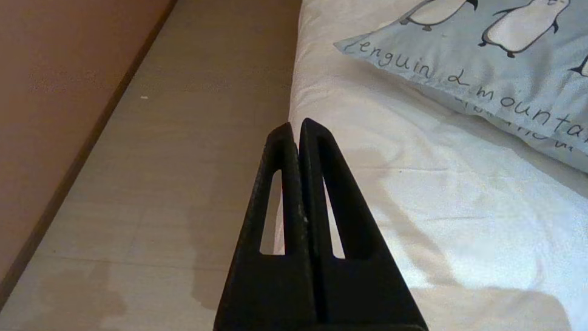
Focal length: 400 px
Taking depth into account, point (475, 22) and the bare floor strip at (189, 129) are 1.015 meters apart.
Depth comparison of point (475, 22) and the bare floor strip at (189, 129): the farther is the bare floor strip at (189, 129).
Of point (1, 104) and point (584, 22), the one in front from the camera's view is point (584, 22).
